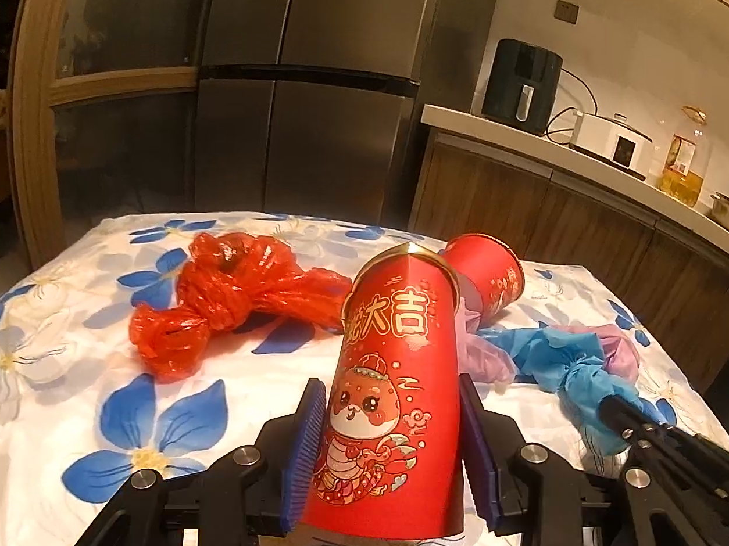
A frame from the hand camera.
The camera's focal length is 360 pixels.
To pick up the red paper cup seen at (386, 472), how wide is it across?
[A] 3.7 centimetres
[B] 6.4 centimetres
[A]

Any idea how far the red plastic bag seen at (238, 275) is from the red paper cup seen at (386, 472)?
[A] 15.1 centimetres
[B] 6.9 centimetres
[A]

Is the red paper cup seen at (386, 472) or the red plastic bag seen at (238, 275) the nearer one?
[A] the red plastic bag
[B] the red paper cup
[B]

